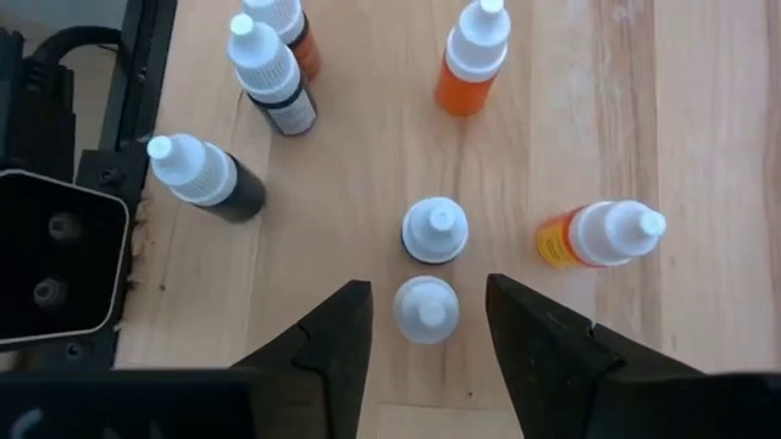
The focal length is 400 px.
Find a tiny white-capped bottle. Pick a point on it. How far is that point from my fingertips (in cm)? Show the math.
Where the fingertips would meet: at (430, 289), depth ≈ 10.9 cm
Tiny white-capped bottle: at (608, 232), depth ≈ 9.7 cm
Ahead = object depth − fingertip depth = 9.7 − 10.9 = -1.2 cm
Right of the fingertips ≈ 4.3 cm
Down from the fingertips ≈ -1.6 cm
Distance = √(ahead² + right² + down²) = √((-1.2)² + 4.3² + (-1.6)²) = 4.7 cm
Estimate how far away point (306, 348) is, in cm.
6.5
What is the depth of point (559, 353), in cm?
6.9
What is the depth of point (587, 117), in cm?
14.4
